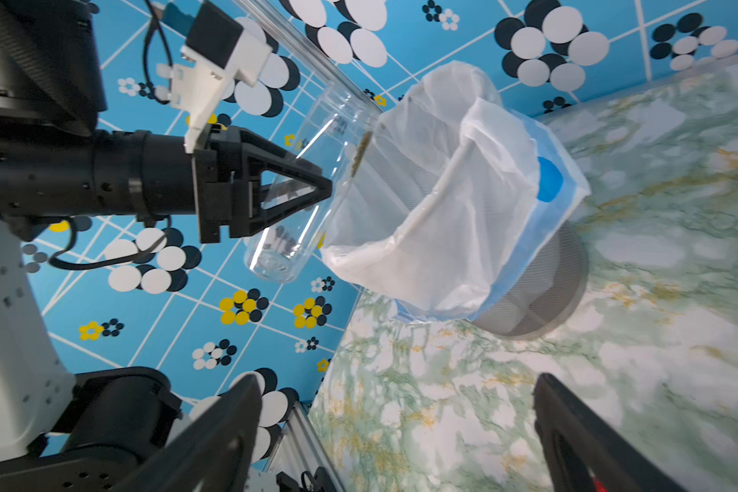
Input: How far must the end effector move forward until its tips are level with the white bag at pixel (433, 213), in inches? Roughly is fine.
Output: 5 inches
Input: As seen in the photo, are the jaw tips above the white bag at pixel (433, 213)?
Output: No
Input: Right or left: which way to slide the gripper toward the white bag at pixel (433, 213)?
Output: Right
